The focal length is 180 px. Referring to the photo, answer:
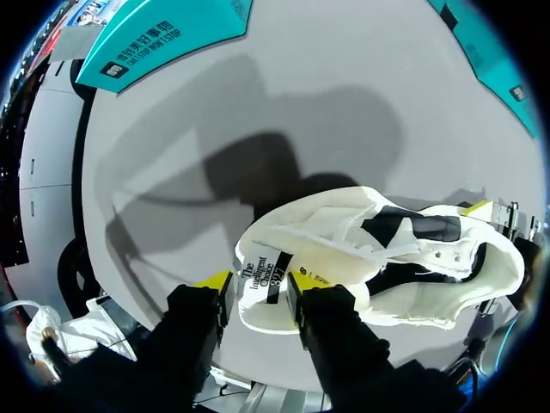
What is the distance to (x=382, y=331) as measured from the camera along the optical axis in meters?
0.169

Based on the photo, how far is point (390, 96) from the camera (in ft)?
0.465

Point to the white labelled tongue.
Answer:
(267, 277)

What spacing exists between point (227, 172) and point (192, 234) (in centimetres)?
9.8

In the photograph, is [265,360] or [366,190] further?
[265,360]

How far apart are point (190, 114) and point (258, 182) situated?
0.140 metres

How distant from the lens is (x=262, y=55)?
17.5 centimetres

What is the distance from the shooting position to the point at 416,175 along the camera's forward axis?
14.6 cm

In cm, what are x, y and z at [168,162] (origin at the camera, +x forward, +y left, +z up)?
(23.0, 14.6, 6.3)

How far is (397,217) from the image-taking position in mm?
147

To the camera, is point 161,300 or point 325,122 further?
point 161,300

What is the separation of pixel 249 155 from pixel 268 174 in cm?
3.1

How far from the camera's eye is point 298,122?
0.176 metres

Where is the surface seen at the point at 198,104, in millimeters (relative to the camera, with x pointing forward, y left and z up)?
(206, 94, 137)

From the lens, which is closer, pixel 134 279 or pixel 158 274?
pixel 158 274

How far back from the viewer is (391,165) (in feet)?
0.505

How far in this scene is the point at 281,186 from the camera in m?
0.189

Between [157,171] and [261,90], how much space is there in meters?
0.190
